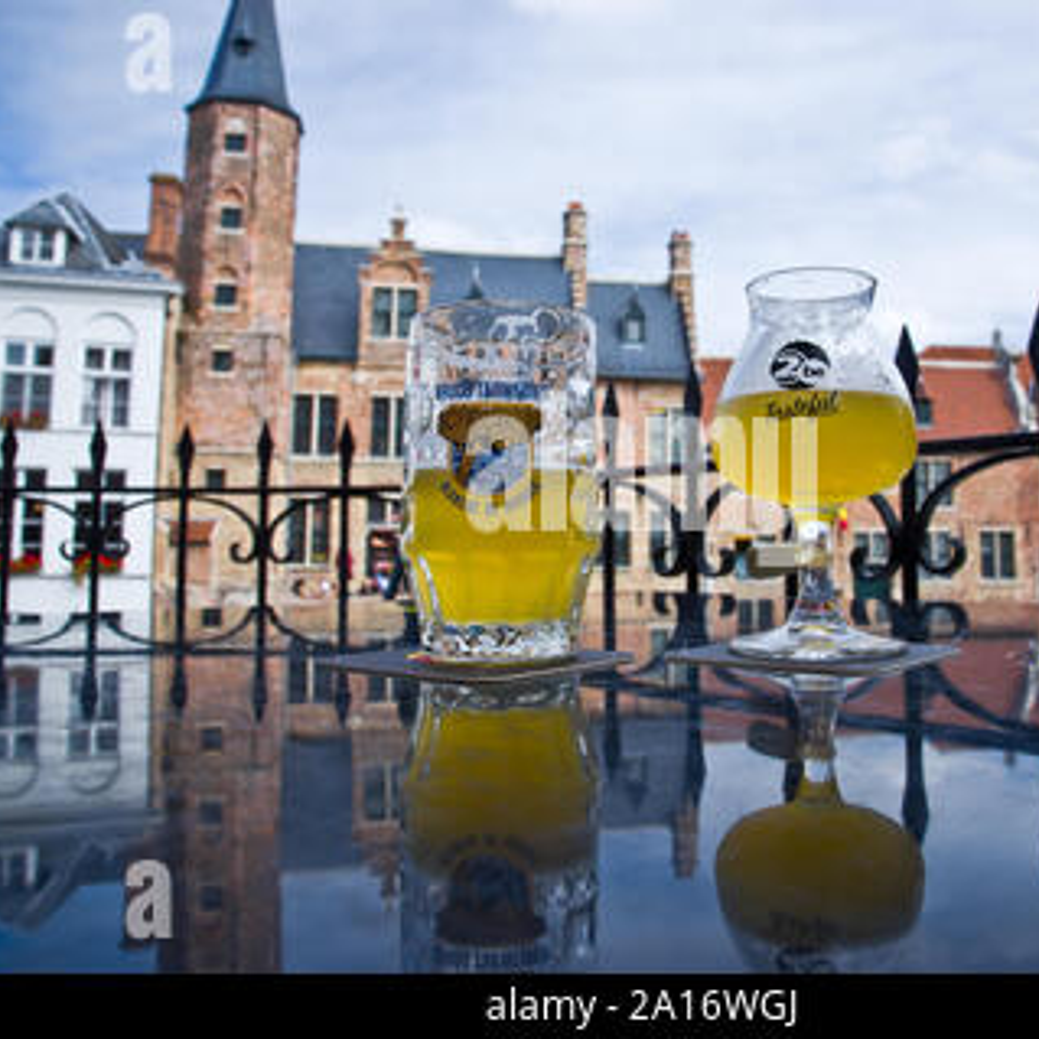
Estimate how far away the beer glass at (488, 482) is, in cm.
36.9
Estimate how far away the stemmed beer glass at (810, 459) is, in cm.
42.6
